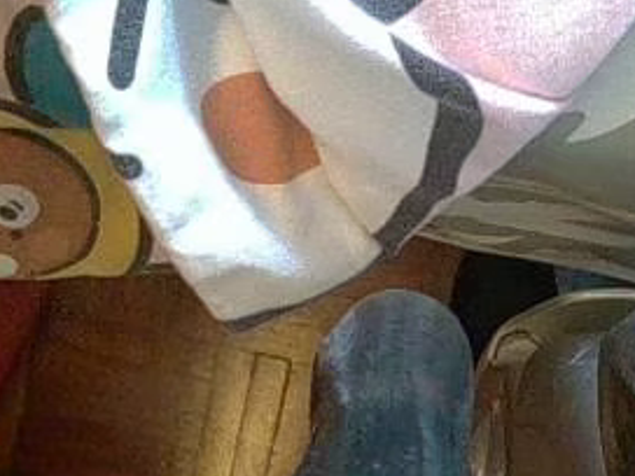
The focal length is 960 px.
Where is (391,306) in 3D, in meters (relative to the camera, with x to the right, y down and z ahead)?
(0.008, 0.007, 0.098)

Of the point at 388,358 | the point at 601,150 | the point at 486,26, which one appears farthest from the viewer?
the point at 601,150

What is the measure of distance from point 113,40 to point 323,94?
0.040m

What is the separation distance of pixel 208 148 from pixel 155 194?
1.5cm

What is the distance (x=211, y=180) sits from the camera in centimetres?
19.8

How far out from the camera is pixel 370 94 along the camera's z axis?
0.609ft

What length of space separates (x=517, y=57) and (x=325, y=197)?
5.5 centimetres

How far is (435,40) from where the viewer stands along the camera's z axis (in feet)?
0.579

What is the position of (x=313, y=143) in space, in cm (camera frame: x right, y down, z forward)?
(0.0, -2.0, 20.3)

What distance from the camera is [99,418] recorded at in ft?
2.203

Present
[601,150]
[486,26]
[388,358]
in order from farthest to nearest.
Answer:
1. [601,150]
2. [486,26]
3. [388,358]

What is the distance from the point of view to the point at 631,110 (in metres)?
0.219

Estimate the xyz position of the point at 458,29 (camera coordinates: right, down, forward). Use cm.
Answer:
(2.6, -3.8, 17.5)

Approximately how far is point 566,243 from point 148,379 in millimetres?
418

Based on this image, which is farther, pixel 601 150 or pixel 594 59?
pixel 601 150

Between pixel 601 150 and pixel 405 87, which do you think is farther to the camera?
pixel 601 150

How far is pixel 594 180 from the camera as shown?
9.59 inches

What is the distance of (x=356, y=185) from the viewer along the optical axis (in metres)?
0.207

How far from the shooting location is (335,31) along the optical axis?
0.173 metres

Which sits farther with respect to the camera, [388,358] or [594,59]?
[594,59]

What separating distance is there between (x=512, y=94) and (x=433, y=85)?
1.6cm

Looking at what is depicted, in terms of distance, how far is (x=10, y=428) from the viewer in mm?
683

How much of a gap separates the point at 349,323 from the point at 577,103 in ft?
0.457
